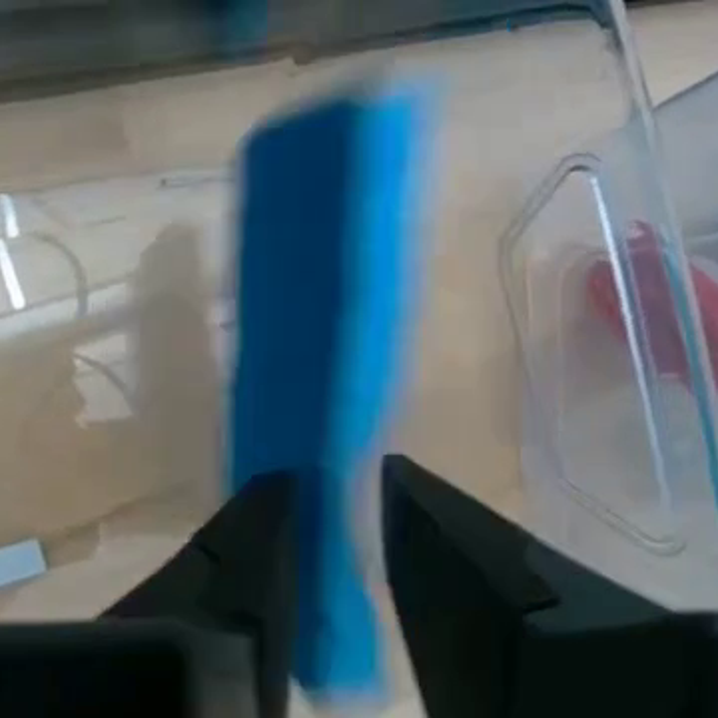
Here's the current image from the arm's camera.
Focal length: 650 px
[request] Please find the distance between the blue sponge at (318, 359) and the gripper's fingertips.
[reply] 0.9 in, roughly.
